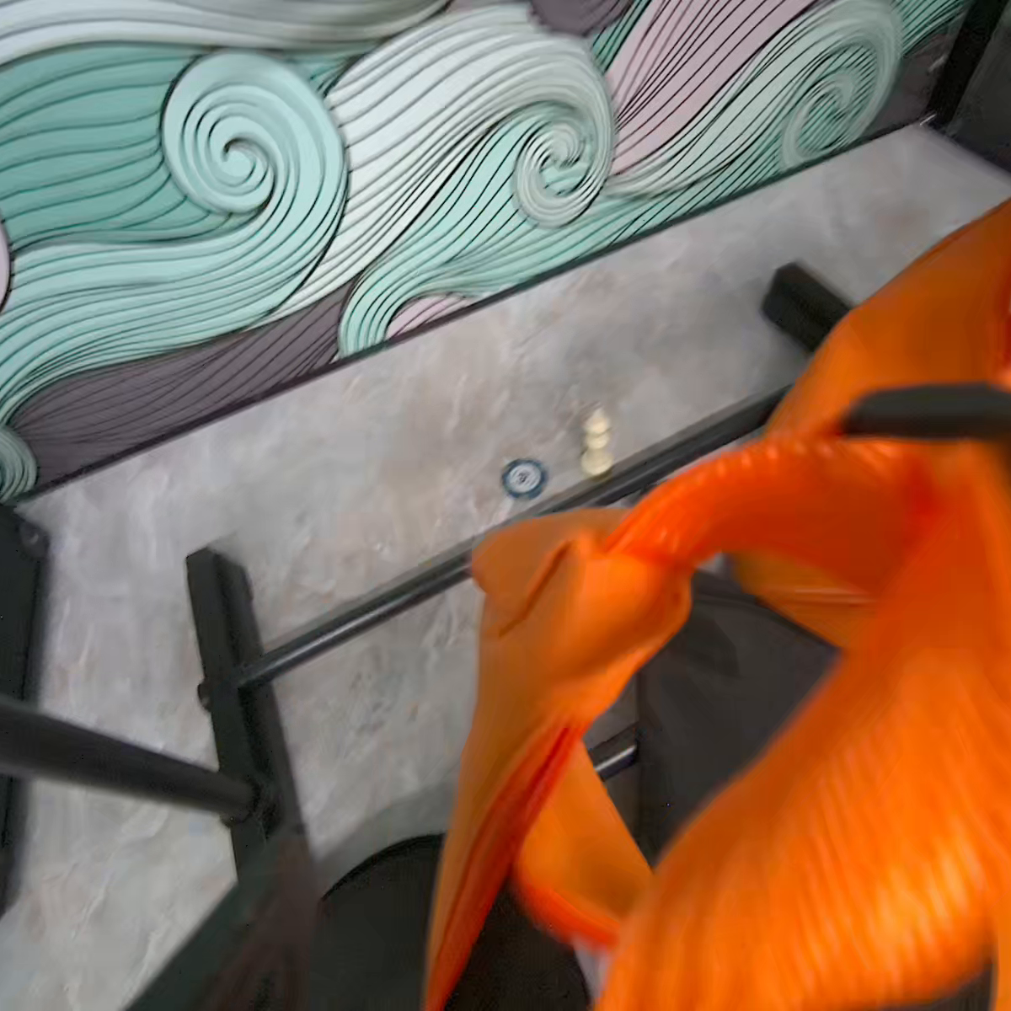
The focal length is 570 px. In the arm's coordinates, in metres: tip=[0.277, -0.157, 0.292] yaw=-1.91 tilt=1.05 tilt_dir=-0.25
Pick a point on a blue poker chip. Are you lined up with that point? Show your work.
Blue poker chip: at (524, 472)
Where the gripper would land if it went straight down: (562, 887)
Gap right in the picture: about -0.011 m
Gap up in the picture: about 0.289 m
Picture right, in the arm's axes = (cos(yaw), sin(yaw)) = (cos(-1.91), sin(-1.91)) = (-0.333, -0.943)
Picture up, in the arm's axes = (-sin(yaw), cos(yaw)) = (0.943, -0.333)
Move = gap right * picture right + gap up * picture up = -0.011 * (-0.333, -0.943) + 0.289 * (0.943, -0.333) = (0.276, -0.086) m
Target = tip + move = (0.277, -0.157) + (0.276, -0.086) = (0.553, -0.243) m
Distance to move = sqrt(0.276^2 + (-0.086)^2) = 0.289 m
Lined up (within 0.02 m)? 0.289 >= 0.02, so no
